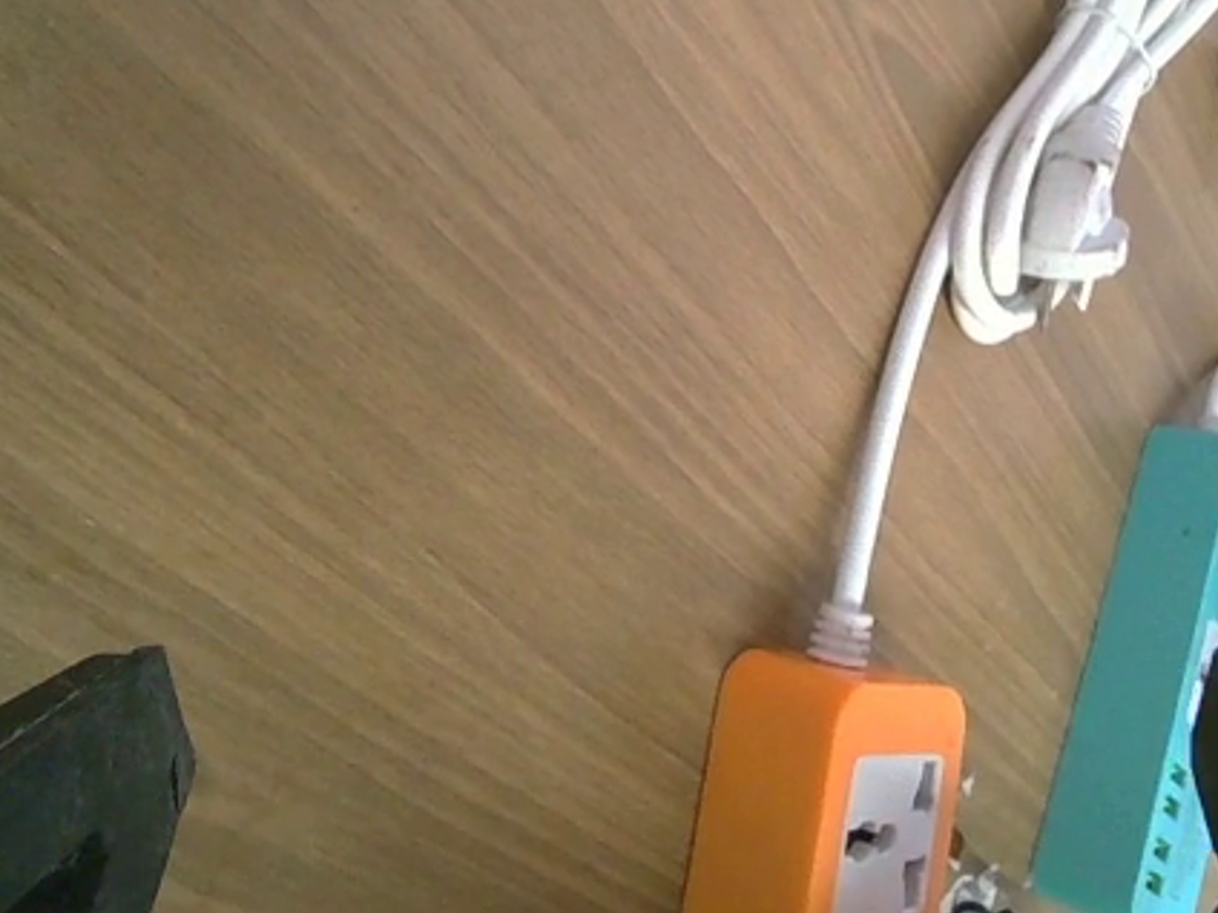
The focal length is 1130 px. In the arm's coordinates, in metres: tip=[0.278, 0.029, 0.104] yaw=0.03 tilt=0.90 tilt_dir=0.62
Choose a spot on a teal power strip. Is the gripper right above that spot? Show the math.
Teal power strip: pixel (1121, 857)
Spot straight below the gripper: (211, 557)
Offset right in the image: about 0.245 m
Offset up in the image: about -0.122 m
Image right, in the arm's axes = (cos(yaw), sin(yaw)) = (cos(0.03), sin(0.03)) = (1.000, 0.030)
Image up, in the arm's axes = (-sin(yaw), cos(yaw)) = (-0.030, 1.000)
Move = offset right * image right + offset up * image up = 0.245 * (1.000, 0.030) + (-0.122) * (-0.030, 1.000) = (0.249, -0.115) m
Goal = tip + move = (0.278, 0.029) + (0.249, -0.115) = (0.527, -0.086) m
Distance to move = sqrt(0.249^2 + (-0.115)^2) = 0.274 m
Lined up (within 0.02 m)? 0.274 >= 0.02, so no
